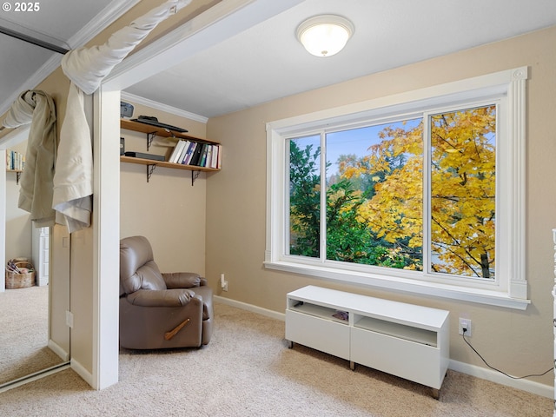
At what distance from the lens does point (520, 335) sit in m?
2.04

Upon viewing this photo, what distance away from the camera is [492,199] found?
2289 millimetres

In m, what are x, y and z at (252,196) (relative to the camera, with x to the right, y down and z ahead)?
(-0.30, -0.14, 3.51)

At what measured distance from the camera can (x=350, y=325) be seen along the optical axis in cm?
227

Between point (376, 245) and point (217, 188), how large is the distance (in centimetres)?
207

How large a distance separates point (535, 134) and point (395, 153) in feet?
3.20

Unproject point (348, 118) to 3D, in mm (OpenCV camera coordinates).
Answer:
(677, -860, 2893)

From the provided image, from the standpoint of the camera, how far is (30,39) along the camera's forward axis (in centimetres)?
191

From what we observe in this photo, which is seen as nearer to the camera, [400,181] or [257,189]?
[400,181]

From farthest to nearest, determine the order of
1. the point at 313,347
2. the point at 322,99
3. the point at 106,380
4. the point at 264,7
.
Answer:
the point at 322,99 > the point at 313,347 > the point at 106,380 > the point at 264,7

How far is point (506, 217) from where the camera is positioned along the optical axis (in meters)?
2.21

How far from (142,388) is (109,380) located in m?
0.24

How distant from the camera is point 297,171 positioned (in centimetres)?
339

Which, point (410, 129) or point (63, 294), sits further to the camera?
point (410, 129)

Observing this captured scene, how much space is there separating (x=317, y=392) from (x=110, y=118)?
2263 millimetres

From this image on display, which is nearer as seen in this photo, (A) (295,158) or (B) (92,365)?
(B) (92,365)

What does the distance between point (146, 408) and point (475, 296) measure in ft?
7.61

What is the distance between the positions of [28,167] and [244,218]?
2.06 meters

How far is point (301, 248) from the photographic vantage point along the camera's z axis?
3.35m

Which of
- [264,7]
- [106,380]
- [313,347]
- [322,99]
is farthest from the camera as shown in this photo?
[322,99]

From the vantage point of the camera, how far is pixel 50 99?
212 centimetres

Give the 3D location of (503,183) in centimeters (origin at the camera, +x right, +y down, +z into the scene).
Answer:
(165, -18, 222)

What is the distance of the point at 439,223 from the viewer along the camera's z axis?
252cm
